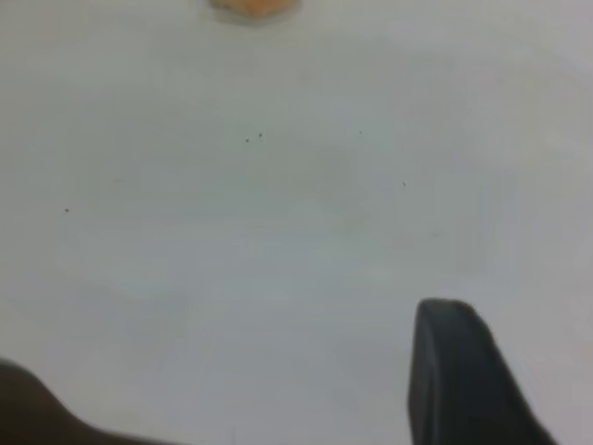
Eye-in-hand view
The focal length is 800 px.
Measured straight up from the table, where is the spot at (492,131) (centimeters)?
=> 0 centimetres
